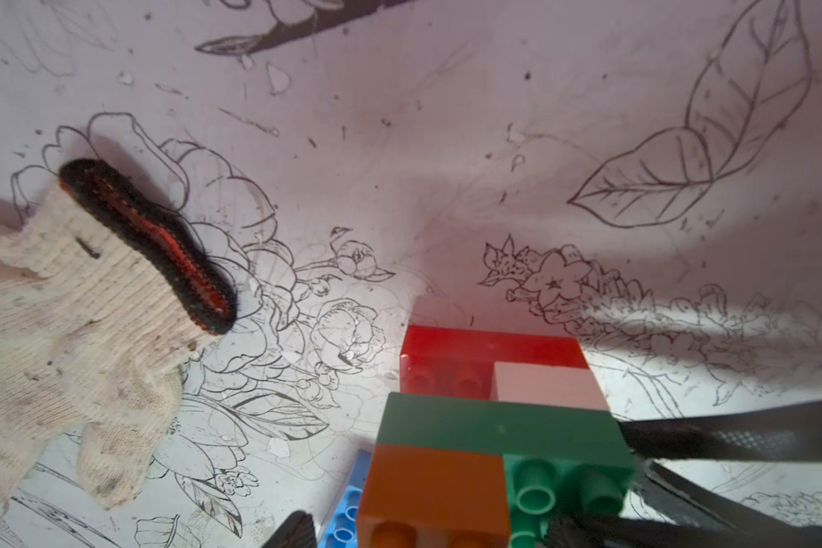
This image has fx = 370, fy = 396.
### Looking from the camera, on which side of the knitted glove at pixel (53, 322) would you find the red brick at pixel (489, 349), left or right?
Right.

### In image pixel coordinates, with x growing rightward, does the red brick at pixel (489, 349) have a larger x value than the knitted glove at pixel (53, 322)?
Yes.

### To spot the white brick at pixel (545, 386) near the end of an edge-to-edge sweep of the photo, should the sweep begin at the left or right edge?
Left.

